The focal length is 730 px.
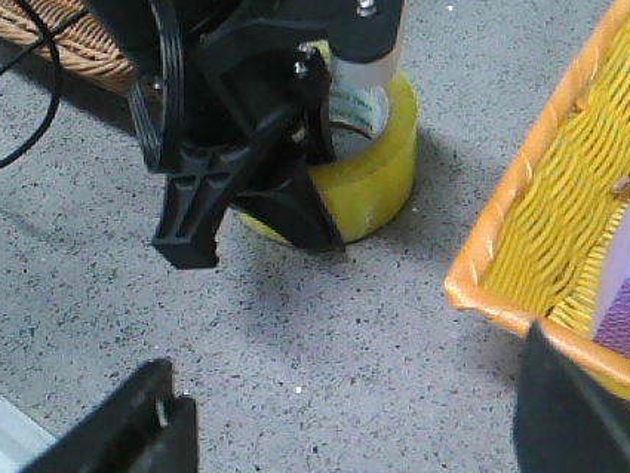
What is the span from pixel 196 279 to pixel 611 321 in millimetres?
205

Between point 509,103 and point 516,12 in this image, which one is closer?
point 509,103

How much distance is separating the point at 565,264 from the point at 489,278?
70 mm

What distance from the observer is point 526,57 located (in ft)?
1.556

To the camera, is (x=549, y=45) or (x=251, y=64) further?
(x=549, y=45)

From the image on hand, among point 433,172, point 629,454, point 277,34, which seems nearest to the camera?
point 629,454

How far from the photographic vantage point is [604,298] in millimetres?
310

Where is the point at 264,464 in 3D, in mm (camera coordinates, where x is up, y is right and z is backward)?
(-100, -22, -326)

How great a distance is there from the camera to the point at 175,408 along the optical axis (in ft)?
0.347

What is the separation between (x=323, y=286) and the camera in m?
0.378

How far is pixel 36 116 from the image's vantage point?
1.556 ft

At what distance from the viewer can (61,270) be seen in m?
0.398

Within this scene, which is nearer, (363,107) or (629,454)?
(629,454)

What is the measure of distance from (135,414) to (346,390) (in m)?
0.256

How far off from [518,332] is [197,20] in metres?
0.163

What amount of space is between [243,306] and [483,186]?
0.151m

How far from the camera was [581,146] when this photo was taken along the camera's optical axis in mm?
360

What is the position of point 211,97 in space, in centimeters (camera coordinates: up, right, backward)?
(5.3, -3.9, -27.6)

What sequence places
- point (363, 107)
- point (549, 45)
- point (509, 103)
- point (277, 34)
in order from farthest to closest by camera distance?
point (549, 45) > point (509, 103) > point (363, 107) > point (277, 34)

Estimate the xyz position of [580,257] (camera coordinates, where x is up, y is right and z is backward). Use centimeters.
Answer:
(-1.0, 12.9, -35.2)

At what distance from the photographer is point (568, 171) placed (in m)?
0.348

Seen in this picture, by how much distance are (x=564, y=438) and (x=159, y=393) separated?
0.053 m

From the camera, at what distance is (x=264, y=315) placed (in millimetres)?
371
